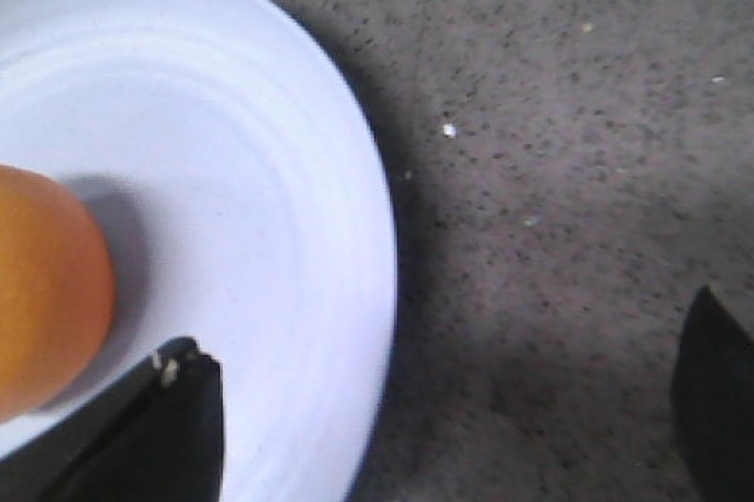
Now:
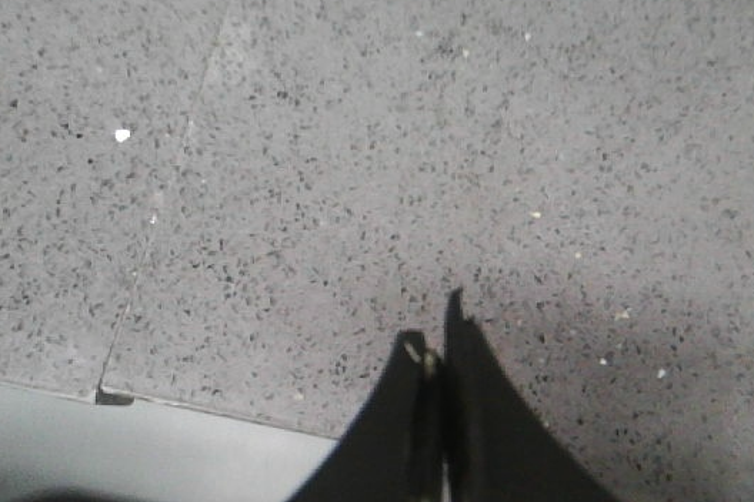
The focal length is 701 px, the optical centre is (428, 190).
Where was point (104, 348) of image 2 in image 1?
out of view
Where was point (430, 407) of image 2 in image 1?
on the gripper
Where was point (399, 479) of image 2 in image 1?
on the gripper
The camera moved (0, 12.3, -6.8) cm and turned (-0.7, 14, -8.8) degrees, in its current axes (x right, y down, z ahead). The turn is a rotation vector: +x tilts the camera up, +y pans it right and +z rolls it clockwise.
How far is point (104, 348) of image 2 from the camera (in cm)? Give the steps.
Match in image 1: out of view, so can't triangulate
Depth ≈ 22.6 cm
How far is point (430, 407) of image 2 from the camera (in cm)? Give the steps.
Match in image 1: it moves with the camera, so can't triangulate
Depth ≈ 9.1 cm
